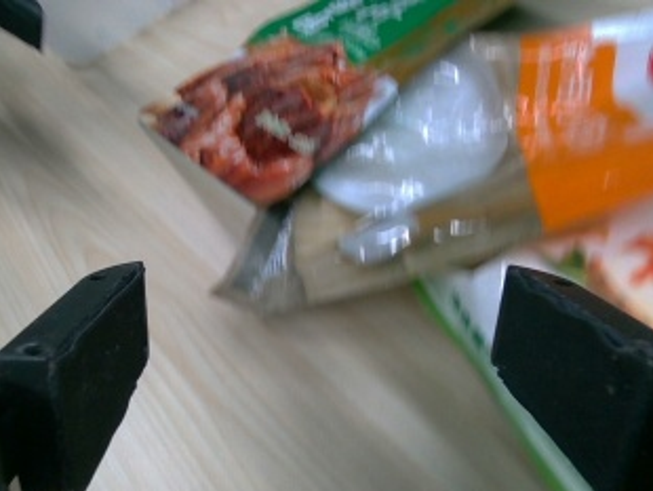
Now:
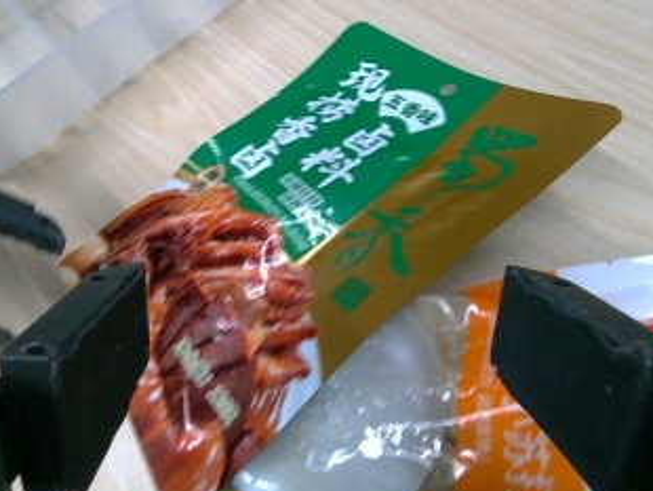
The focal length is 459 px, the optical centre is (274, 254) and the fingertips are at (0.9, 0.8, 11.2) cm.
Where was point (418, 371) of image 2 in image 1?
[480, 93]
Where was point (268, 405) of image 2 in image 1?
[350, 121]
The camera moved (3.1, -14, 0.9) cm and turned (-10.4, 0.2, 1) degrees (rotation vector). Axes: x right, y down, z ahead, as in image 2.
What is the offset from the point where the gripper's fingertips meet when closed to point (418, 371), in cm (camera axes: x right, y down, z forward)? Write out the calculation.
Same point in image 1: (480, 93)
Lens distortion: small
With the camera's turn undone = (480, 93) rotated by (10.4, -0.2, -1) degrees = (492, -12)
Parallax in y = -12 − 371 = -383 px
Pixels from centre = -12 − 254 = -266 px
Depth = (focal length × move down − pixels from centre × move ahead) / parallax = (459 × (-14) − (-266) × 0.9) / (-383) = (-6426 − (-239.4)) / (-383) = -6186.6 / (-383) = 16.2 cm
Right of the camera = (x − centre x) × depth / focal length = (418 − 274) × 16.2 / 459 = 5.1 cm
Down from the camera = (y − centre y) × depth / focal length = (371 − 254) × 16.2 / 459 = 4.1 cm
From the fingertips = (right, down, depth) − fingertips = (5.1, 4.1, 16.2) − (0.9, 0.8, 11.2) = (4.2, 3.3, 5.0) cm
Between the fingers? no
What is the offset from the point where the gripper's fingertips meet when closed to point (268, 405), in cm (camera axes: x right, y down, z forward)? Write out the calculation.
Same point in image 1: (350, 121)
Lens distortion: small
With the camera's turn undone = (350, 121) rotated by (10.4, -0.2, -1) degrees = (351, 23)
Parallax in y = 23 − 405 = -382 px
Pixels from centre = 23 − 254 = -231 px
Depth = (focal length × move down − pixels from centre × move ahead) / parallax = (459 × (-14) − (-231) × 0.9) / (-382) = (-6426 − (-207.9)) / (-382) = -6218.1 / (-382) = 16.3 cm
Right of the camera = (x − centre x) × depth / focal length = (268 − 274) × 16.3 / 459 = -0.2 cm
Down from the camera = (y − centre y) × depth / focal length = (405 − 254) × 16.3 / 459 = 5.4 cm
From the fingertips = (right, down, depth) − fingertips = (-0.2, 5.4, 16.3) − (0.9, 0.8, 11.2) = (-1.1, 4.6, 5.1) cm
Between the fingers? no
